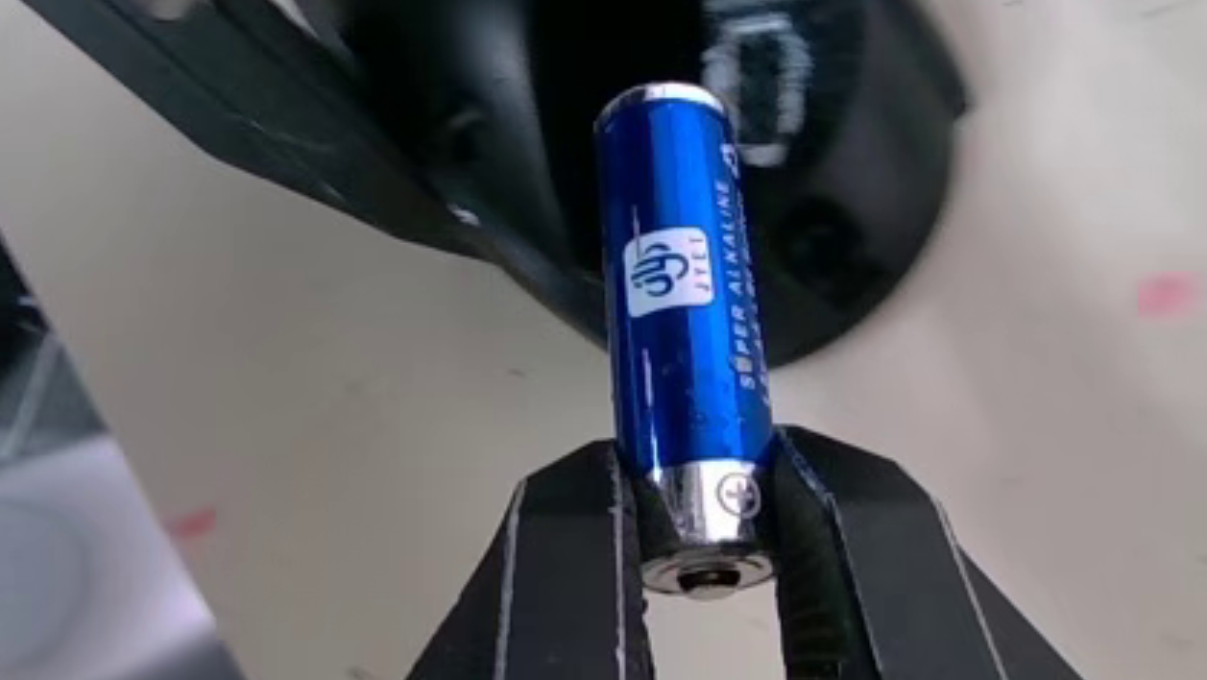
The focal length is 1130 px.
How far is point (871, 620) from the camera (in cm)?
6.9
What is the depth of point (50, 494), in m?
0.36
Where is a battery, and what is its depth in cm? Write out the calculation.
Pixel: (687, 324)
Edge pixels: (662, 86), (710, 590)
Size in the image = sqrt((710 - 662)^2 + (590 - 86)^2) = 506 px
Physical size ≈ 4.8 cm
Distance = focal length * physical size / size in the image = 1130 * 4.8 / 506 = 10.7 cm
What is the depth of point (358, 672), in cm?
15.0
